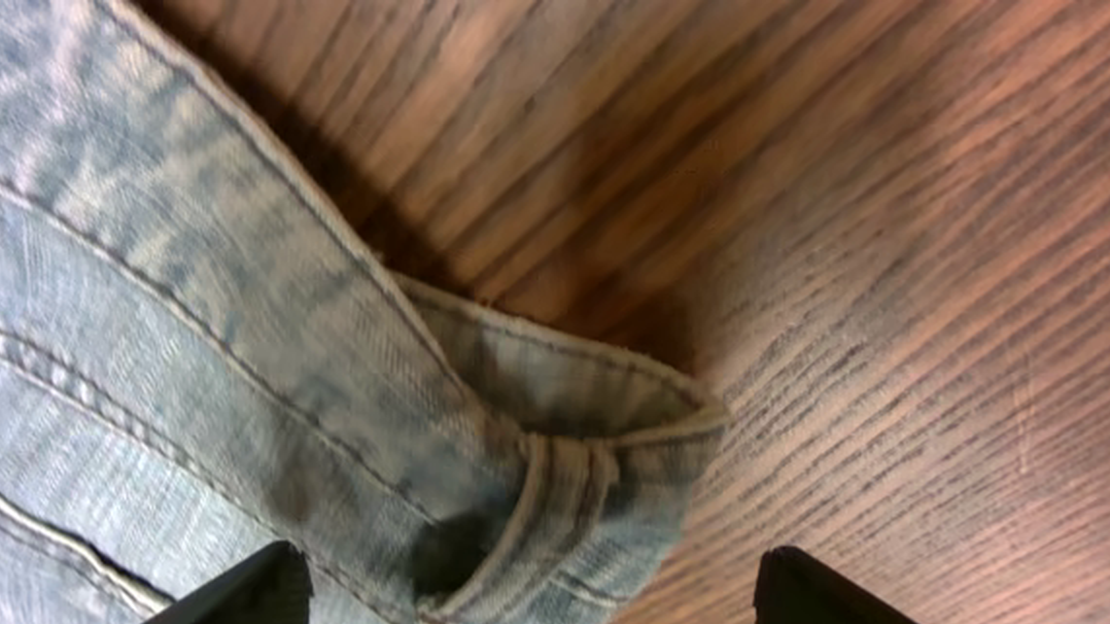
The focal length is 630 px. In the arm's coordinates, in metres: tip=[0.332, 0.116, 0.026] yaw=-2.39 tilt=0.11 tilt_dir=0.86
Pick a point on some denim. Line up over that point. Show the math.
Denim: pixel (201, 391)
Going straight down, the gripper lands at: (529, 578)
Error right in the picture ≈ -0.057 m
Error up in the picture ≈ 0.020 m
Picture right, in the arm's axes = (cos(yaw), sin(yaw)) = (cos(-2.39), sin(-2.39)) = (-0.731, -0.683)
Picture up, in the arm's axes = (-sin(yaw), cos(yaw)) = (0.683, -0.731)
Move = error right * picture right + error up * picture up = -0.057 * (-0.731, -0.683) + 0.020 * (0.683, -0.731) = (0.055, 0.024) m
Target = tip + move = (0.332, 0.116) + (0.055, 0.024) = (0.387, 0.140) m
Length of the move = sqrt(0.055^2 + 0.024^2) = 0.060 m
Lined up before moving (within 0.02 m)? 0.060 >= 0.02, so no
